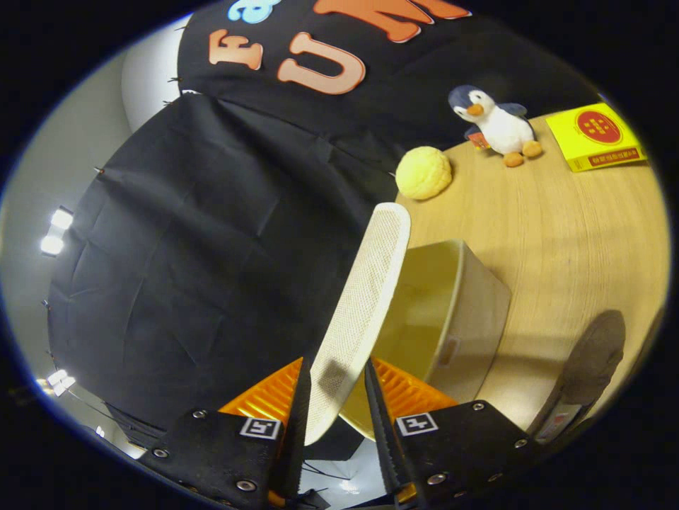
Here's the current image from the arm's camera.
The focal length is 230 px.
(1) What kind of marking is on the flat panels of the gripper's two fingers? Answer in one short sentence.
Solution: Each has a square black-and-white marker on it.
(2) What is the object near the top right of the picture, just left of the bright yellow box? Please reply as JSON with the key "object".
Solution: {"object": "penguin plush toy"}
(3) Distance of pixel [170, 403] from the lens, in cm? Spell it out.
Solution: fifty-three centimetres
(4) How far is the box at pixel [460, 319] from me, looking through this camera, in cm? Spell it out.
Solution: twenty centimetres
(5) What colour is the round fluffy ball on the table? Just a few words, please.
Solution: Pale yellow
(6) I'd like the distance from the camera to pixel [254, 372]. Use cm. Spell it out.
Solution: seventy-seven centimetres
